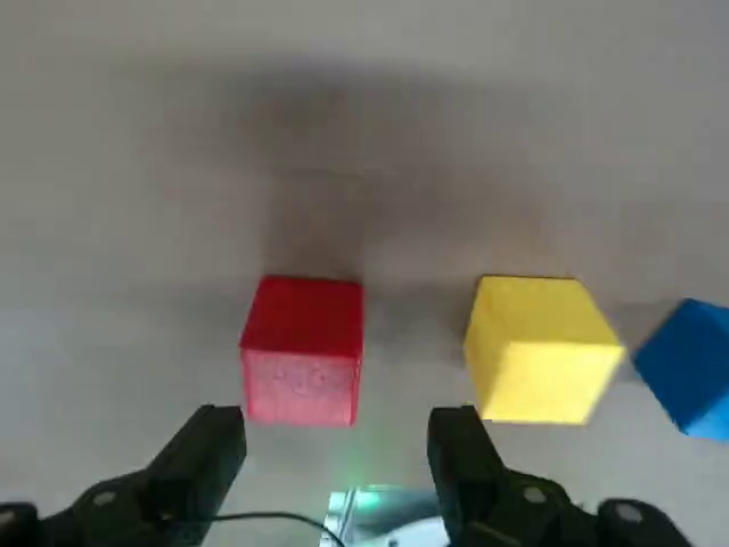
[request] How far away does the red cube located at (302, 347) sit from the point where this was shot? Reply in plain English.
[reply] The z-distance from the camera to the red cube located at (302, 347) is 0.172 m.
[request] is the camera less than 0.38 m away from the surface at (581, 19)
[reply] yep
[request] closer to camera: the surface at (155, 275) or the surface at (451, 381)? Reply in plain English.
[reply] Between the surface at (451, 381) and the surface at (155, 275), the nearer to the camera turns out to be the surface at (155, 275).
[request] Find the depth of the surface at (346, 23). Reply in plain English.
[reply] The camera is separated from the surface at (346, 23) by 0.152 m.
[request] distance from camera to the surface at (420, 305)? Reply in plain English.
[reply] The surface at (420, 305) appears at a camera distance of 0.221 m.
